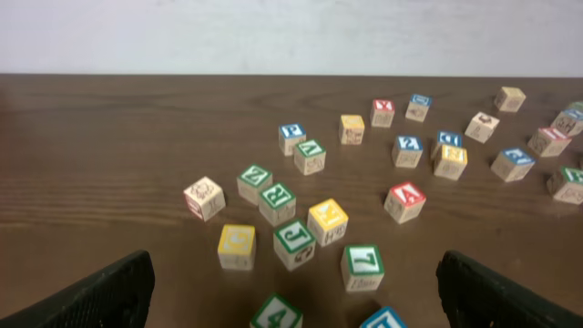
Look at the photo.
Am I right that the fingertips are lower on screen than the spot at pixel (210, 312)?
no
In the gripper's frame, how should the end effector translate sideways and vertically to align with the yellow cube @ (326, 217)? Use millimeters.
33mm to the right, then 105mm down
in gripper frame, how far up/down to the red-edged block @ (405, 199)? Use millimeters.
101mm down
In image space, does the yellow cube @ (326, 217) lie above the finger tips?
yes
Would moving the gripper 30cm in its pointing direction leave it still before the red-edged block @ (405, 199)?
no
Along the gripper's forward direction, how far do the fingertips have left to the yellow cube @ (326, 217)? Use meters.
0.171m
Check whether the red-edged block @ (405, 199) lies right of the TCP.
yes
